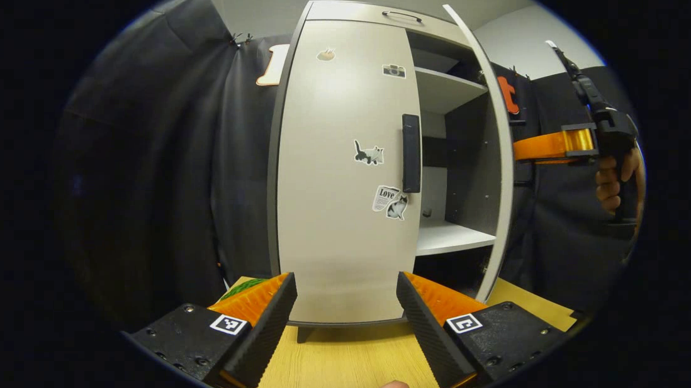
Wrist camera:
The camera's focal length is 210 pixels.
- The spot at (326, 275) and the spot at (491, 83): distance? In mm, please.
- 614 millimetres
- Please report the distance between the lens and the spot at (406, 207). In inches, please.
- 13.1 inches
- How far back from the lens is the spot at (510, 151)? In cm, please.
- 32.2 centimetres
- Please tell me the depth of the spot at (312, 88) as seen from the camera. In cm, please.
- 30.4 centimetres
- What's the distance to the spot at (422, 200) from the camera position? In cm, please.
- 65.0 centimetres
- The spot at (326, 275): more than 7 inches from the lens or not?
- yes
